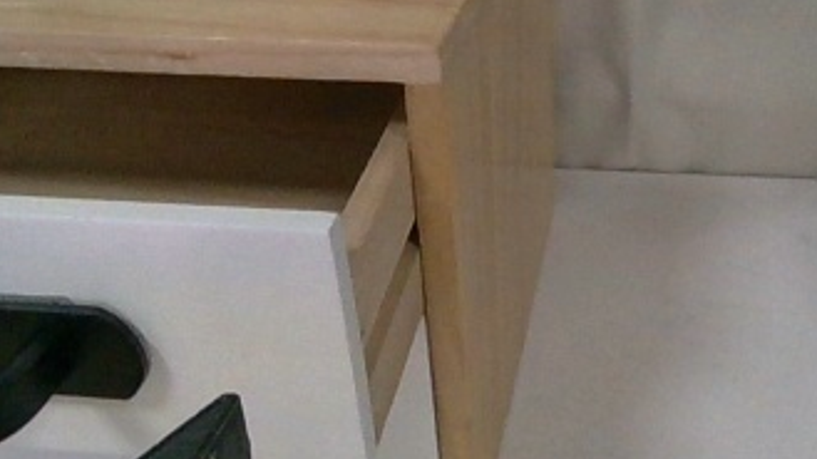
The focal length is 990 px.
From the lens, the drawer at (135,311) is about 23.8 centimetres away.
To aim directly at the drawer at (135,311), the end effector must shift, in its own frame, down.
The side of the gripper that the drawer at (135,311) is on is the left.
